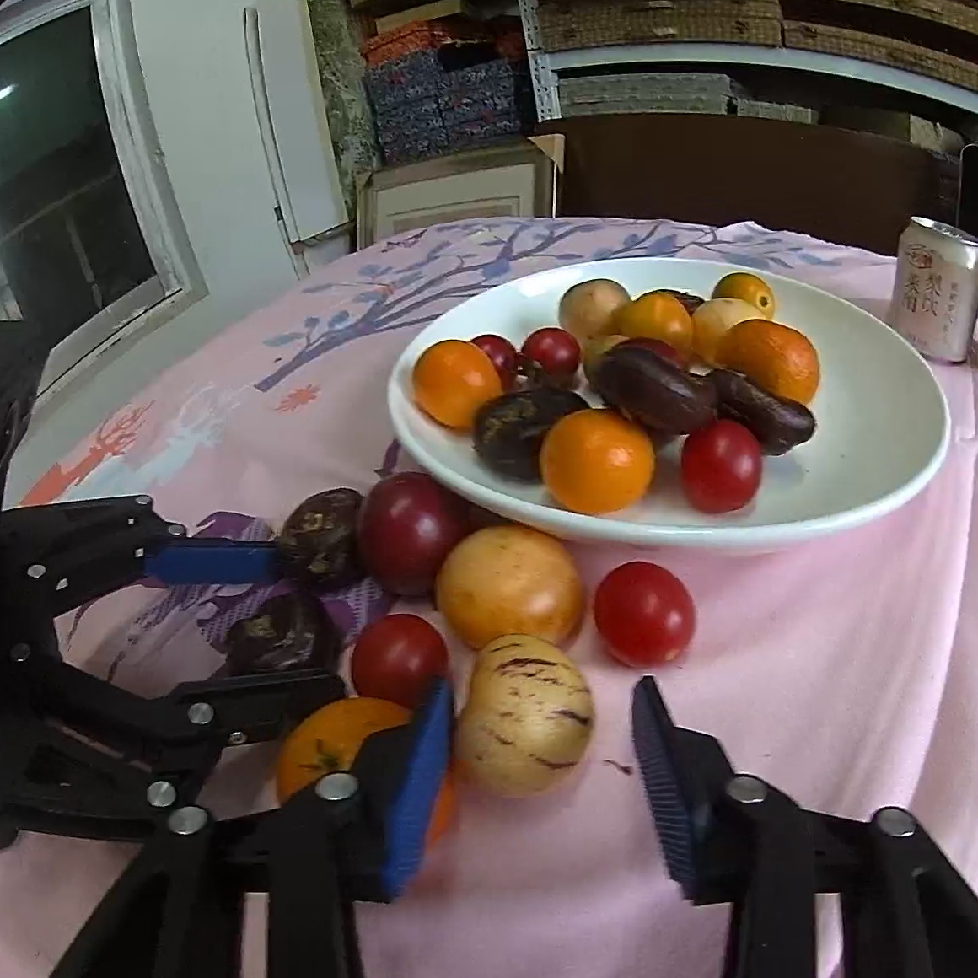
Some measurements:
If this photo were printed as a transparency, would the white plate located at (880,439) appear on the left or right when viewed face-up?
Right.
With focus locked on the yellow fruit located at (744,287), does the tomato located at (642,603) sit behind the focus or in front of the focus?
In front of the focus.
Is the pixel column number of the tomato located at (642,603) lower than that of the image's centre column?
No.
